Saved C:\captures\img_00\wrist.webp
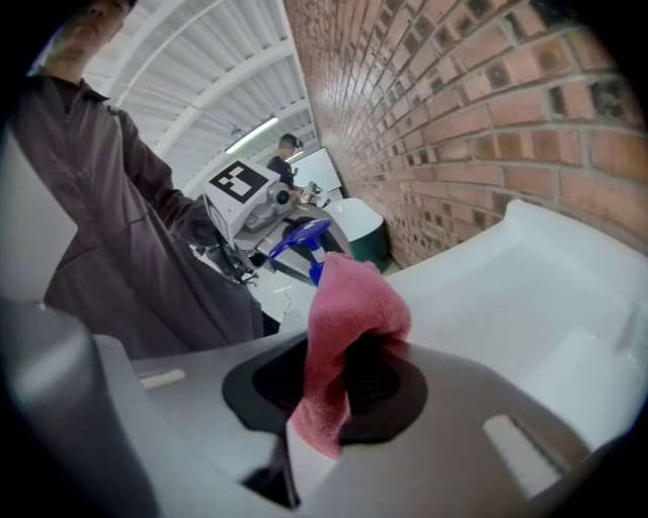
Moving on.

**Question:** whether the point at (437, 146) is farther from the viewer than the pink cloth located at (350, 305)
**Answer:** yes

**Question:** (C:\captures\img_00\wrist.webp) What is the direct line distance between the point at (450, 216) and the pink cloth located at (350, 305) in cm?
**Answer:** 56.5 cm

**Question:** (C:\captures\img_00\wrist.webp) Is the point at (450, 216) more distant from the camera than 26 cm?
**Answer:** yes

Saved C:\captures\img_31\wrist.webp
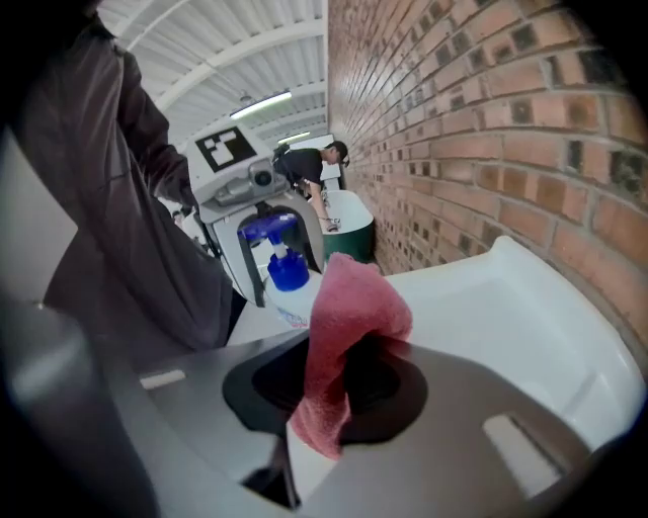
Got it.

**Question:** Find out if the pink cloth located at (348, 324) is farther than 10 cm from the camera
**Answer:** no

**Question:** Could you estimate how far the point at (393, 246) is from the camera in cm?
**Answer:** 97.1 cm

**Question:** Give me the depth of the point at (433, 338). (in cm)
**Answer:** 15.7 cm

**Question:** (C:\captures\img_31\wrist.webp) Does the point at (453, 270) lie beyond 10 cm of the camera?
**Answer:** yes

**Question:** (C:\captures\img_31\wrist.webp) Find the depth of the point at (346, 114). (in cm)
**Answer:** 128.2 cm

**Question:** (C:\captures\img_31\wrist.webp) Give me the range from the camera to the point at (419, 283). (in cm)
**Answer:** 21.9 cm

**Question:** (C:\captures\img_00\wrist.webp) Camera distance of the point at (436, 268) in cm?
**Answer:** 21.3 cm

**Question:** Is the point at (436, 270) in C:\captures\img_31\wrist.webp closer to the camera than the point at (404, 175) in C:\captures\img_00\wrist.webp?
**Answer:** yes

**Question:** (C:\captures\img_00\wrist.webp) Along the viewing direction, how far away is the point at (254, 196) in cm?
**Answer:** 15.0 cm

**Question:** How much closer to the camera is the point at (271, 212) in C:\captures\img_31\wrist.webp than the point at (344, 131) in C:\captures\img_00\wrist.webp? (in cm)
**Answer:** 99.7 cm

